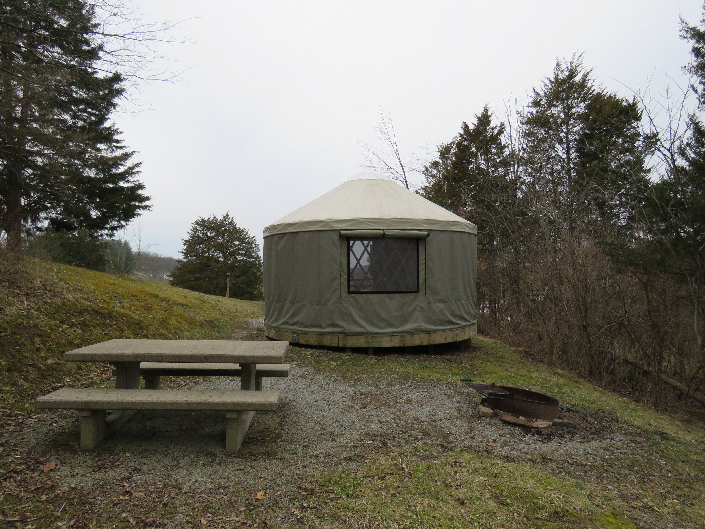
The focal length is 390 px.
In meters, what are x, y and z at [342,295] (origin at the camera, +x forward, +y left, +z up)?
(4.94, 0.13, -0.39)

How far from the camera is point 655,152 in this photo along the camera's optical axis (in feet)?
14.1

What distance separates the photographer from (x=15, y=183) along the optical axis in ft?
22.1

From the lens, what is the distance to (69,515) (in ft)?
5.17

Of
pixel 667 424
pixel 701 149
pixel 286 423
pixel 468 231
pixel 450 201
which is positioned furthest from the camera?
pixel 450 201

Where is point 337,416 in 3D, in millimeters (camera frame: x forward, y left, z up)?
(2820, 107, -1103)

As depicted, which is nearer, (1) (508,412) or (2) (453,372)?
(1) (508,412)

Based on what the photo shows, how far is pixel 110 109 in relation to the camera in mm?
3889

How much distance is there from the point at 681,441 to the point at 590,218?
549 cm

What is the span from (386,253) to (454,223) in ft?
3.57

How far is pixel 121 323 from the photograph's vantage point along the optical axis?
478 centimetres

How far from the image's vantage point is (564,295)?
5.24 meters

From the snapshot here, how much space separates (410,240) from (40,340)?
4093 millimetres

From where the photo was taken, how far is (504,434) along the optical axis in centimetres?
260

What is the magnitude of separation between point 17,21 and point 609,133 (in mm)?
11863

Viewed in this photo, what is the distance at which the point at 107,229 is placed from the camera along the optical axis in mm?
10234

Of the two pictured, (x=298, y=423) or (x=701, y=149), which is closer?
(x=298, y=423)

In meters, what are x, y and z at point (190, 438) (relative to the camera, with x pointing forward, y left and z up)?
(2.36, 0.99, -1.06)

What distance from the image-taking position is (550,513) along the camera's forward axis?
67.3 inches

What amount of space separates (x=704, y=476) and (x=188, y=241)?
775 inches

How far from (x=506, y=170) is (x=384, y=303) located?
19.6ft

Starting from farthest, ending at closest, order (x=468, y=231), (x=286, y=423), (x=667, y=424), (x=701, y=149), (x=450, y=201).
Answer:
(x=450, y=201) > (x=468, y=231) > (x=701, y=149) > (x=667, y=424) > (x=286, y=423)
